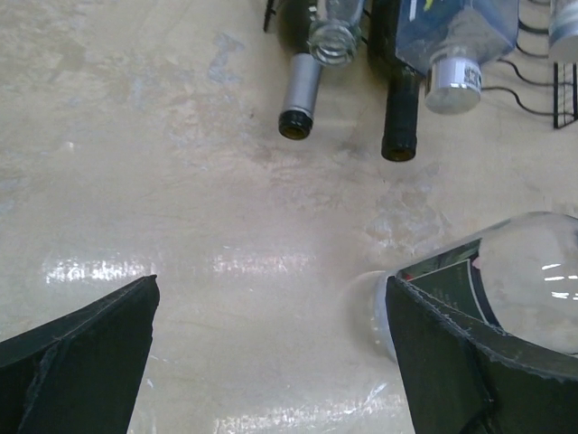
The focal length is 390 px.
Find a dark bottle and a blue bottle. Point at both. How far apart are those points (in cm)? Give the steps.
Dark bottle: pixel (399, 139), depth: about 32.8 cm
Blue bottle: pixel (457, 33), depth: about 23.7 cm
Offset across the image: about 4.8 cm
Depth offset = 32.8 - 23.7 = 9.1 cm
Straight-line distance = sqrt(offset across the image^2 + depth offset^2) = sqrt(4.8^2 + 9.1^2) = 10.3 cm
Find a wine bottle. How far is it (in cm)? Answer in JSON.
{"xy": [537, 276], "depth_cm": 20.7}
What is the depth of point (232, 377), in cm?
32.3
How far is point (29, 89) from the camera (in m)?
0.331
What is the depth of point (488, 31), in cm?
23.8
